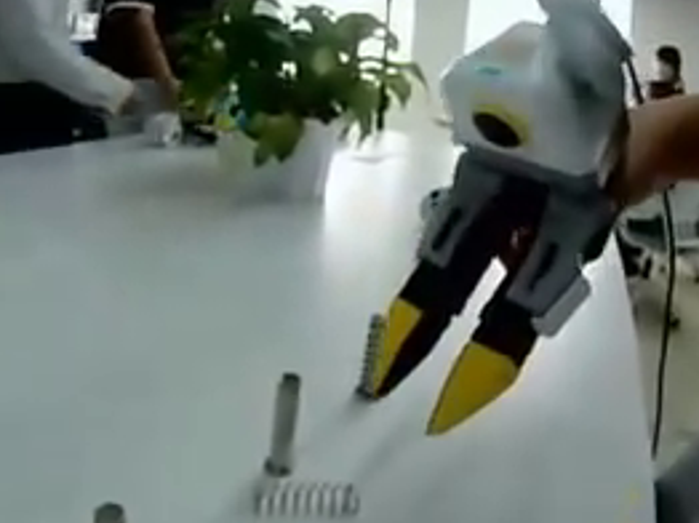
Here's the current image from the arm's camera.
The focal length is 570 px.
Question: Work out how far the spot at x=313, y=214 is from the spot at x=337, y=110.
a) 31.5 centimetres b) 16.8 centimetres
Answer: b) 16.8 centimetres

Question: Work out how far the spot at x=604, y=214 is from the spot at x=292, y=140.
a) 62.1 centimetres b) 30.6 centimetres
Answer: a) 62.1 centimetres

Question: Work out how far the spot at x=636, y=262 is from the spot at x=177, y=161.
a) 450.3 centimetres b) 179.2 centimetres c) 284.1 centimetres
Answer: c) 284.1 centimetres

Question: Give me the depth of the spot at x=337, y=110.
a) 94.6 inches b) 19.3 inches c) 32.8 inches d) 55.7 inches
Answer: c) 32.8 inches

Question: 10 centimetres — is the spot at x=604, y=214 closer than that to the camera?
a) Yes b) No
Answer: b) No

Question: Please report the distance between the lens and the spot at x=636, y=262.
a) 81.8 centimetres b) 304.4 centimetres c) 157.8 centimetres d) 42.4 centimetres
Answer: b) 304.4 centimetres

